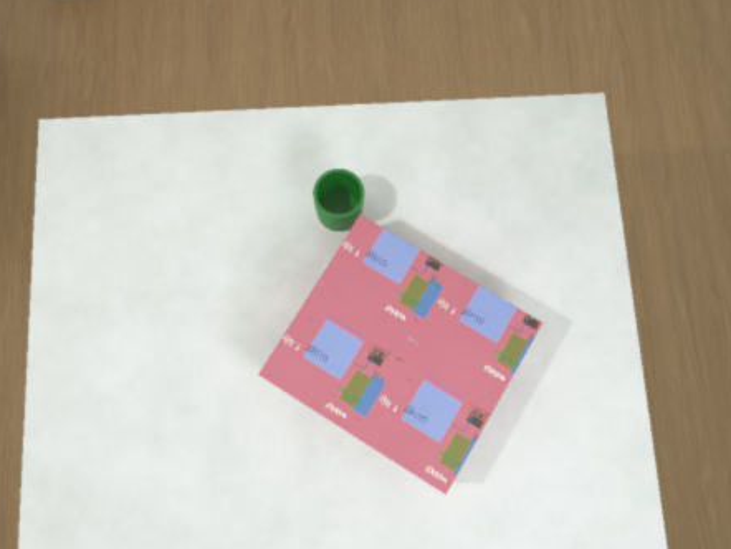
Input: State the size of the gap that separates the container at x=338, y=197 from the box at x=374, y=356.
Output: ~0.8cm
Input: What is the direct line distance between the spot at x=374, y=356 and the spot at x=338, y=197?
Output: ~21.0cm
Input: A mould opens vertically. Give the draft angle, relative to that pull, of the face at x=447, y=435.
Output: ~90 deg
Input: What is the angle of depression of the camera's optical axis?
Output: ~79 deg
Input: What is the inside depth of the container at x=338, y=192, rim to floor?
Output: ~5.9cm
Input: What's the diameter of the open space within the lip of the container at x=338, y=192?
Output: ~4.9cm
